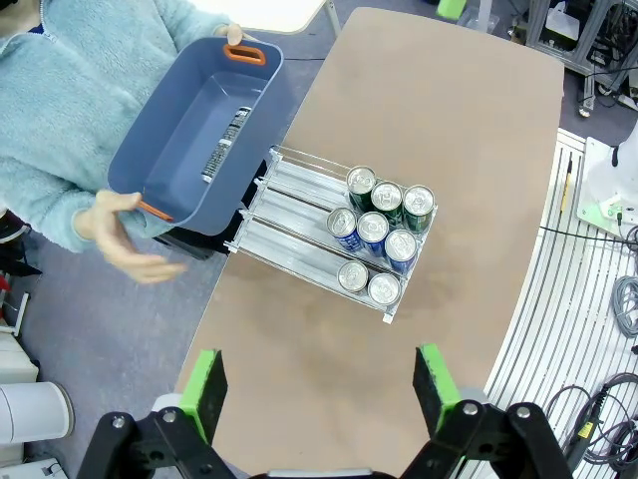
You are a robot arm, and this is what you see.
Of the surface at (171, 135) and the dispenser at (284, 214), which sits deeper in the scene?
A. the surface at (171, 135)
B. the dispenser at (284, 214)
B
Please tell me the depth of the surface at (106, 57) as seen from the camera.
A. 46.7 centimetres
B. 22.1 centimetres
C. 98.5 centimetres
A
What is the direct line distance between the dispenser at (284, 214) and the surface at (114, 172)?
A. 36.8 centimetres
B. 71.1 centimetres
A
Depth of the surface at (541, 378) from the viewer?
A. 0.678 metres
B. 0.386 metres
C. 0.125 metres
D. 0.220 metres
A
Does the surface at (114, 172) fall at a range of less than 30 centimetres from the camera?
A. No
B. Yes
A
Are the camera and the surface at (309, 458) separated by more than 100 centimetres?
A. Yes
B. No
B
